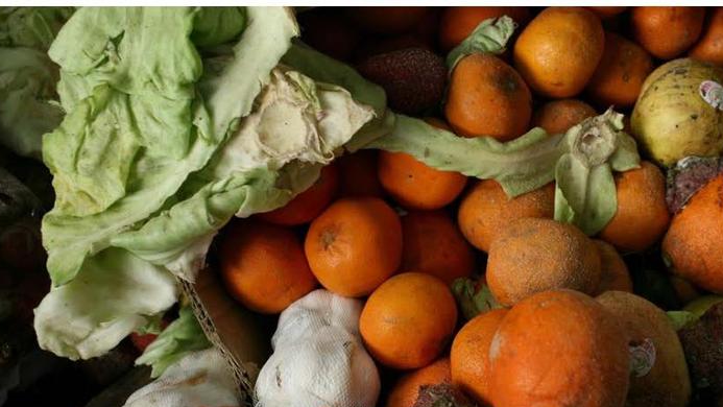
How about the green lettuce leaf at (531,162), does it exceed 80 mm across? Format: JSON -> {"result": false}
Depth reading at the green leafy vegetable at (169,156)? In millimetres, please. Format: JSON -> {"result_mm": 598}
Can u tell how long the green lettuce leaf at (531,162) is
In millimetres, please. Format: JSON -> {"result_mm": 180}
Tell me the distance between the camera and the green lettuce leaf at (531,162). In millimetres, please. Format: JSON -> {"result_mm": 668}
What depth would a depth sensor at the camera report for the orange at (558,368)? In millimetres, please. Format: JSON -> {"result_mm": 476}
